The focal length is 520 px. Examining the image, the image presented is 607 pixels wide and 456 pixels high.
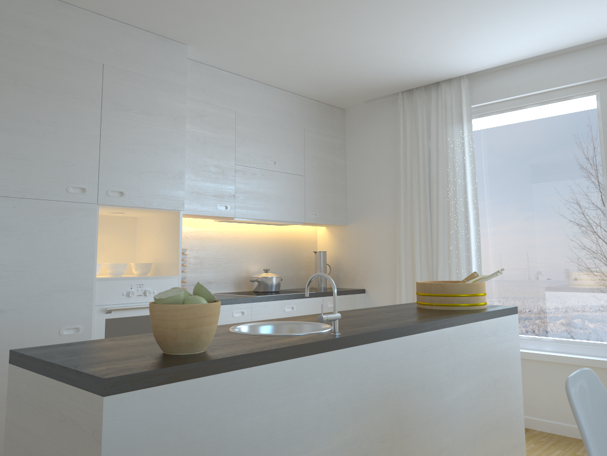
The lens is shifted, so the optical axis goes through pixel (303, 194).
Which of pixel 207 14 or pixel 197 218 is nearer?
pixel 207 14

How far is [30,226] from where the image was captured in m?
2.79

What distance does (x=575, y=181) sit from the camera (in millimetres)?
3811

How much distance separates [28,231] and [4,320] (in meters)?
0.46

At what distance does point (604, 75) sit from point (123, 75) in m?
3.24

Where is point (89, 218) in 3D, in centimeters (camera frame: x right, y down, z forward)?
(-123, 14, 302)

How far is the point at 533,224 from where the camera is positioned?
13.1ft

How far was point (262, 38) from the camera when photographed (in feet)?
11.7

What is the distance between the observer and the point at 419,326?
215cm

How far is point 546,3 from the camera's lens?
3.09 meters

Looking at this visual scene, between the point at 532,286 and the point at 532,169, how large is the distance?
89 centimetres

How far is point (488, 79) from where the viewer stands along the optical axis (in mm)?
4231

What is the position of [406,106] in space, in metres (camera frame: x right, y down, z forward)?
(0.92, -0.79, 4.68)

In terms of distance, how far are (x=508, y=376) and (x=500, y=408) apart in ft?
0.60

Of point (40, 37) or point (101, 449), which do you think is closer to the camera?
point (101, 449)

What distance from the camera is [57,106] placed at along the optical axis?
9.67 feet

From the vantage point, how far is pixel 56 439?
4.30ft

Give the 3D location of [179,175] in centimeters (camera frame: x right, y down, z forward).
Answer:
(-83, -13, 350)

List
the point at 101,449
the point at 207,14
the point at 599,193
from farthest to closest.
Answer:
1. the point at 599,193
2. the point at 207,14
3. the point at 101,449

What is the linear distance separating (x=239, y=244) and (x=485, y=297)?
2.34 m

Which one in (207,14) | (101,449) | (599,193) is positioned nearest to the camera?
(101,449)

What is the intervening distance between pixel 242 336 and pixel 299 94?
10.7 ft

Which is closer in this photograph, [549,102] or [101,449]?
[101,449]
